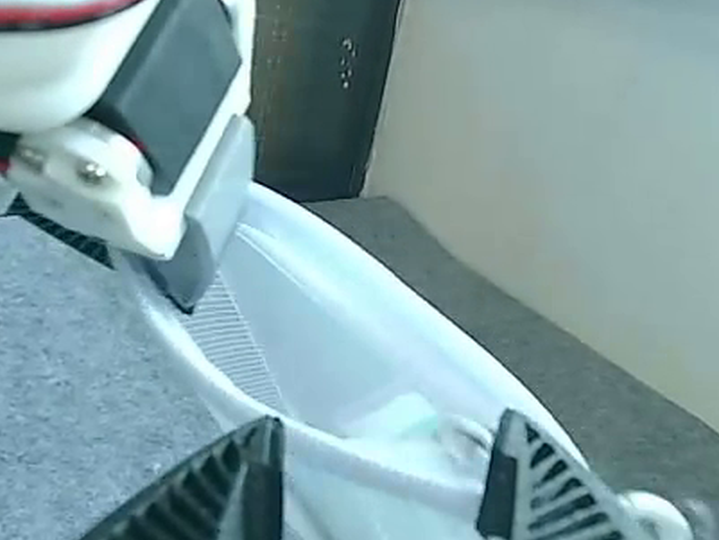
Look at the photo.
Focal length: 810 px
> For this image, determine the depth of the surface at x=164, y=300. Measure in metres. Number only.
0.186
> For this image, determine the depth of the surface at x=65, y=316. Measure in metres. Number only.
0.476
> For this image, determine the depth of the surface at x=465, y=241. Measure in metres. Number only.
0.672
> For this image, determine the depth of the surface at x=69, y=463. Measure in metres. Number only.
0.364
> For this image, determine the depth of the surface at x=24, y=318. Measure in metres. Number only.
0.466
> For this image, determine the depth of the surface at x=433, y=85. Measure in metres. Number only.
0.699
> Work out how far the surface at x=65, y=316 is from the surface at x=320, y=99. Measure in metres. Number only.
0.377
